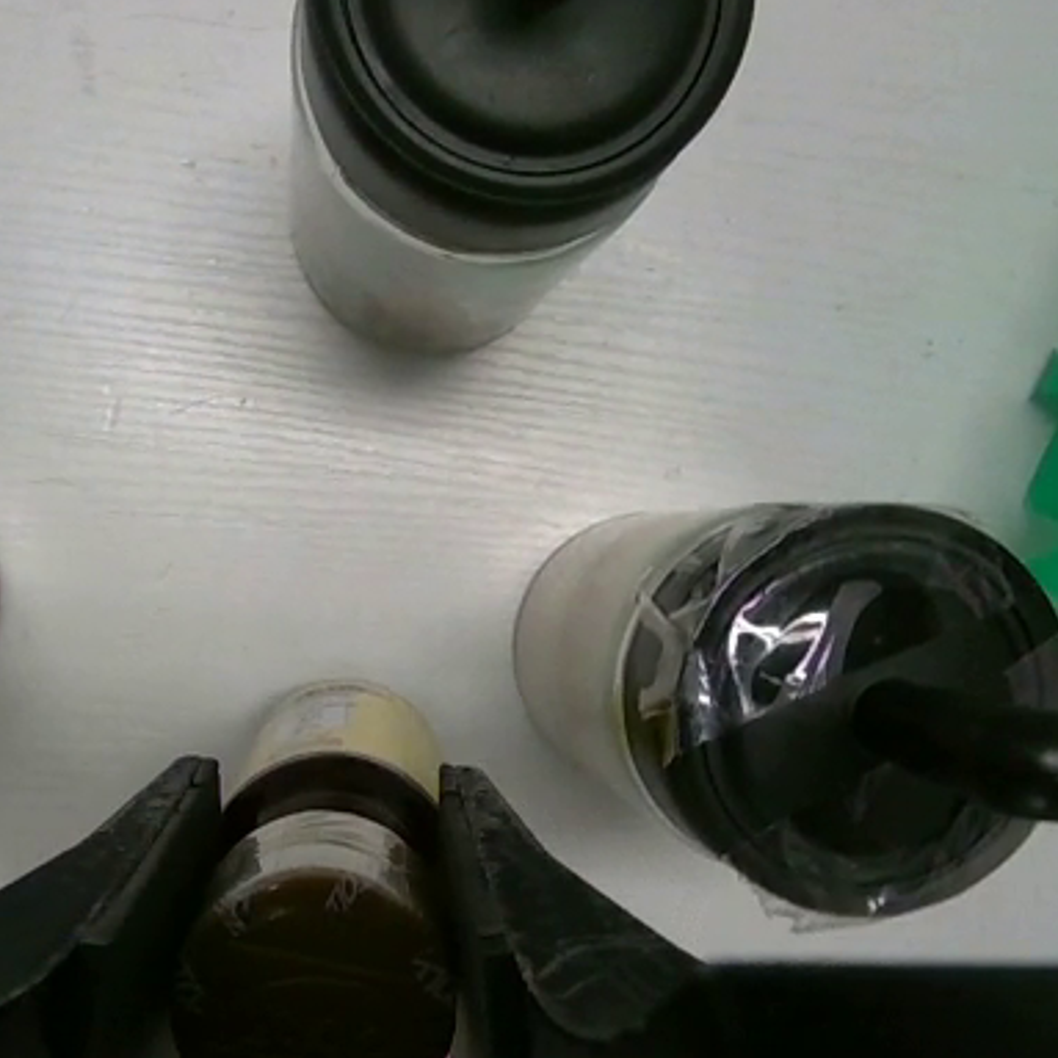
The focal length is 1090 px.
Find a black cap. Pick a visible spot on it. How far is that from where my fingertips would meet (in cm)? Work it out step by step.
Where the fingertips would meet: pixel (329, 784), depth ≈ 14.9 cm
Black cap: pixel (504, 120), depth ≈ 14.6 cm
Forward = object depth - fingertip depth = 14.6 - 14.9 = -0.3 cm
Right of the fingertips ≈ 2.4 cm
Down from the fingertips ≈ -9.0 cm
Total distance = √(forward² + right² + down²) = √((-0.3)² + 2.4² + (-9.0)²) = 9.3 cm
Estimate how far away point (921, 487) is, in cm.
26.7
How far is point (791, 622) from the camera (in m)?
0.15
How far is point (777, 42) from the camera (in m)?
0.25
